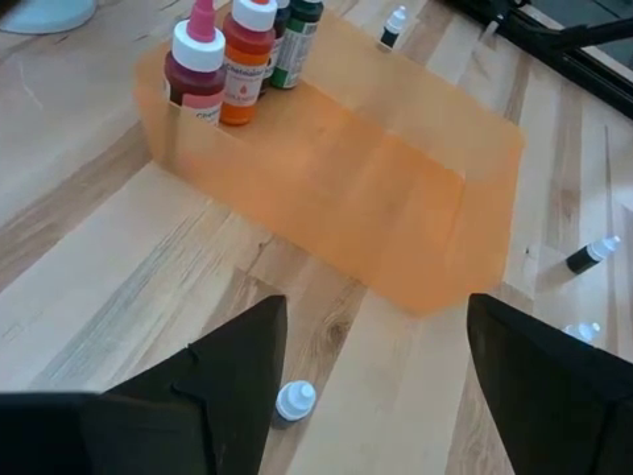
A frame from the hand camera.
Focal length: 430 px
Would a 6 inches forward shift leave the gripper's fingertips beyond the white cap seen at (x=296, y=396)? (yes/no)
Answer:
yes
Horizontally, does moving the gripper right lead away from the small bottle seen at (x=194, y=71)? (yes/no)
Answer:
yes
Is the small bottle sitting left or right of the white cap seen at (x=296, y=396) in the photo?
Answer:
left
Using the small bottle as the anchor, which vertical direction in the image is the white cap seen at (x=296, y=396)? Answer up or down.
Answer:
down
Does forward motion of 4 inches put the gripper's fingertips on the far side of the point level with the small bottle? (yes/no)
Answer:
no
